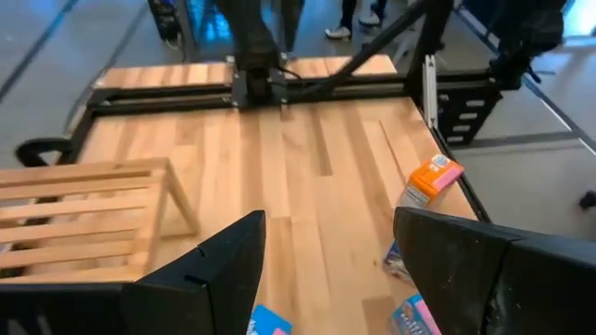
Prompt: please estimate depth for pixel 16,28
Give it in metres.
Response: 2.30 metres.

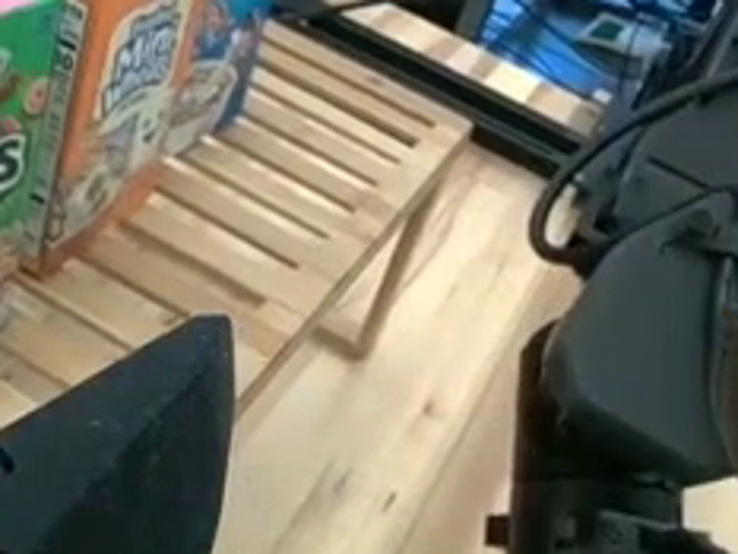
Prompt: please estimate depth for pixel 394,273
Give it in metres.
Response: 0.59 metres.

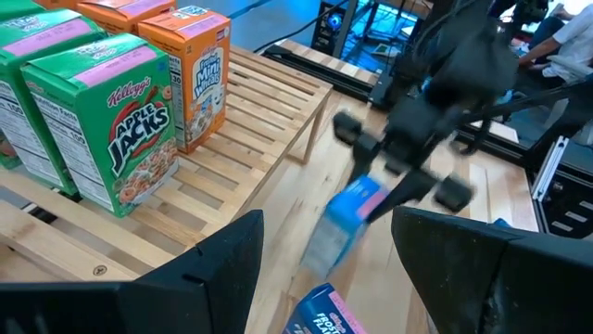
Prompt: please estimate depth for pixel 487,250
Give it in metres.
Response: 0.06 metres.

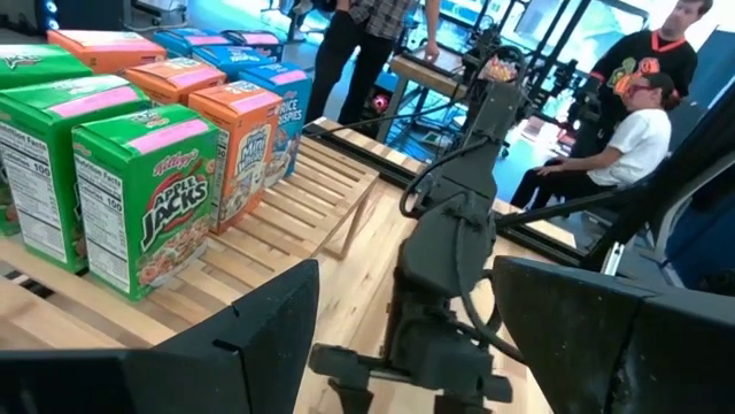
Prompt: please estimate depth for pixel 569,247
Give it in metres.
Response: 0.85 metres.

